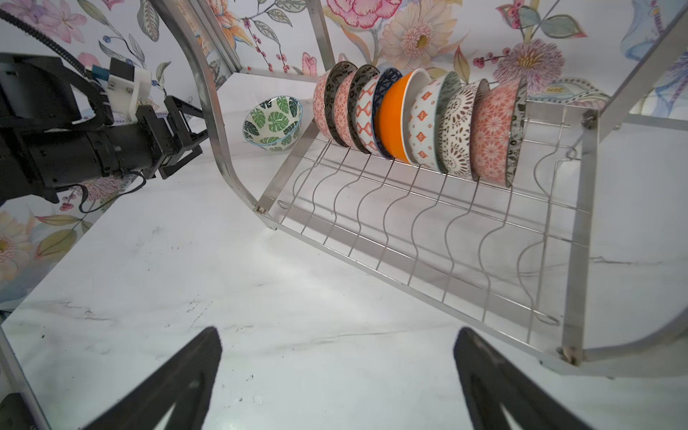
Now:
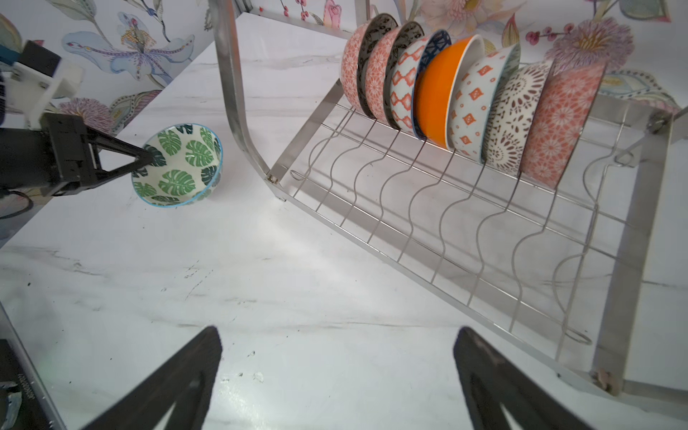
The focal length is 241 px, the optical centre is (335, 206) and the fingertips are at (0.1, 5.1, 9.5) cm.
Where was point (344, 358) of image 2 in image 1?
[337, 370]
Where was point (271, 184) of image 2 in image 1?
[260, 215]
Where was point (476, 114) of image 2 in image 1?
[425, 132]
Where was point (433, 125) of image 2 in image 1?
[394, 146]
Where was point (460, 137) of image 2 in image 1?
[418, 152]
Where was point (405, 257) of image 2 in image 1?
[383, 265]
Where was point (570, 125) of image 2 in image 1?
[501, 130]
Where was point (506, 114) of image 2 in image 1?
[450, 128]
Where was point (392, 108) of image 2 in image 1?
[359, 135]
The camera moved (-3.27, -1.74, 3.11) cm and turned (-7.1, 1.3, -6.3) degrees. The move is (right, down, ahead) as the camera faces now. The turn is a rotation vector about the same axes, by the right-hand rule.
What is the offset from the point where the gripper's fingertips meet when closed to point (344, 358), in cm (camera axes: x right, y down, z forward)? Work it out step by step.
Match in image 1: (337, 370)
Lens distortion: small
With the camera's turn undone = (337, 370) rotated by (7.1, -1.3, 6.3) degrees = (316, 329)
Disparity in y = 329 − 358 = -29 px
Pixels from centre = 329 − 206 = 123 px
Depth = (focal length × move down − pixels from centre × move ahead) ÷ disparity = (241 × (-1.74) − 123 × 3.11) ÷ (-29) = (-419.34 − 382.53) ÷ (-29) = -801.87 ÷ (-29) = 27.7 cm
Right of the camera ≈ 1.0 cm
Down from the camera ≈ 16.3 cm
From the fingertips = (right, down, depth) − fingertips = (1.0, 16.3, 27.7) − (0.1, 5.1, 9.5) = (0.9, 11.2, 18.2) cm
Between the fingers? no
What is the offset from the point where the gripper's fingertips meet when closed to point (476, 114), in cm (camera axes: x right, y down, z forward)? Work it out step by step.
Match in image 1: (425, 132)
Lens distortion: small
With the camera's turn undone = (425, 132) rotated by (7.1, -1.3, 6.3) degrees = (432, 109)
Disparity in x = 432 − 476 = -44 px
Pixels from centre = 432 − 335 = 97 px
Depth = (focal length × move right − pixels from centre × move ahead) ÷ disparity = (241 × (-3.27) − 97 × 3.11) ÷ (-44) = (-788.07 − 301.67) ÷ (-44) = -1089.74 ÷ (-44) = 24.8 cm
Right of the camera ≈ 14.5 cm
Down from the camera ≈ -8.8 cm
From the fingertips = (right, down, depth) − fingertips = (14.5, -8.8, 24.8) − (0.1, 5.1, 9.5) = (14.4, -13.9, 15.3) cm
Between the fingers? no
